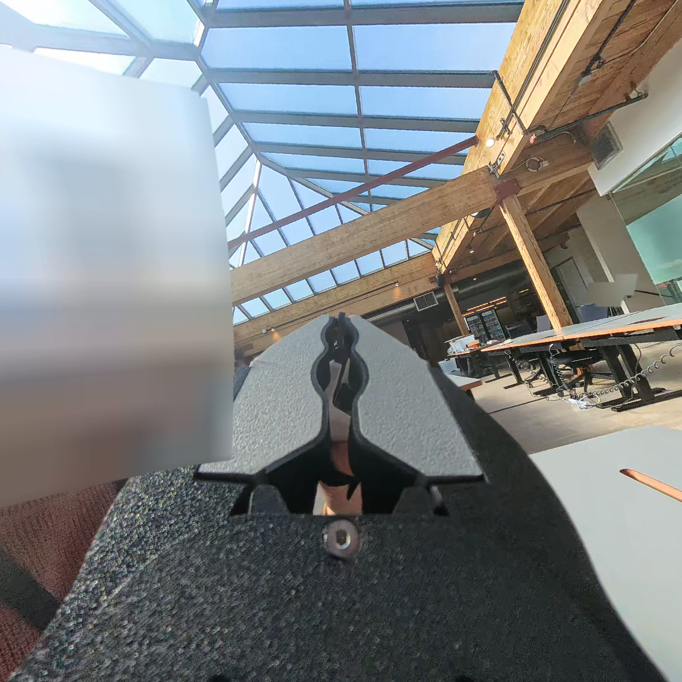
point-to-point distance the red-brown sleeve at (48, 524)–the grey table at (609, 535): 0.61m
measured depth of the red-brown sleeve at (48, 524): 0.22m
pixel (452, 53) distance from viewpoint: 3.65m
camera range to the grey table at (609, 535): 0.37m
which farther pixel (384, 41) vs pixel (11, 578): pixel (384, 41)
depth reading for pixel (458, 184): 4.48m
